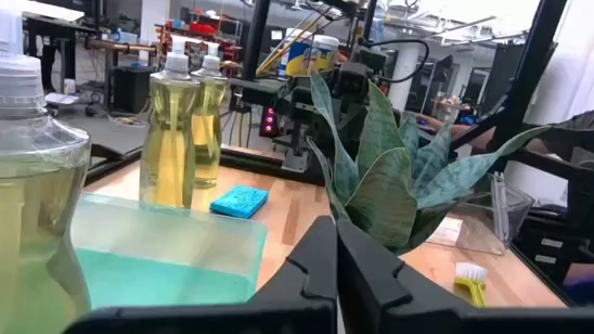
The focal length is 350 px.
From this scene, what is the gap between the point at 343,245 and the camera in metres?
0.085

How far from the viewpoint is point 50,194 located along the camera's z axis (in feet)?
0.538

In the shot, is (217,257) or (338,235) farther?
(217,257)

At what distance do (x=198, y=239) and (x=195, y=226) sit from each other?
1.5cm

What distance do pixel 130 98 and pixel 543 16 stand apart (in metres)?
3.647

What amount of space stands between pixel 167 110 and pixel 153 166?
0.076 meters

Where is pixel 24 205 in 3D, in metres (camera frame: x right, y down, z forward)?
(-0.121, 0.017, 0.157)

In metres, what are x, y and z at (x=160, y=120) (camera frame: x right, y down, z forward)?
(-0.165, -0.056, 0.431)

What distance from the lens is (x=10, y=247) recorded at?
0.160 metres

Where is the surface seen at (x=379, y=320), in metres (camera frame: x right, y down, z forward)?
(0.015, 0.027, 0.061)

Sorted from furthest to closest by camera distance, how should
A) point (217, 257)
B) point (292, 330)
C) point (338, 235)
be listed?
point (217, 257) → point (338, 235) → point (292, 330)

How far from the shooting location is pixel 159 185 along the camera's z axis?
0.454 m

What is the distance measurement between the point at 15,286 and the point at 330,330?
191 millimetres

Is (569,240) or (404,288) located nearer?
(404,288)

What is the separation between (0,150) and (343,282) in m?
0.153

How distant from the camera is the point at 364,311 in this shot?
7.1cm

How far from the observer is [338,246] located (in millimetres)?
86

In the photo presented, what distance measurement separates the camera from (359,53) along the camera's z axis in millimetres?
533

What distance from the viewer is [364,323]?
0.071 m

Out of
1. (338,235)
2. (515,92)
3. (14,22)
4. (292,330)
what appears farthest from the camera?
(515,92)

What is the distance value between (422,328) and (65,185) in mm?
178

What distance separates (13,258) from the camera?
6.38 inches
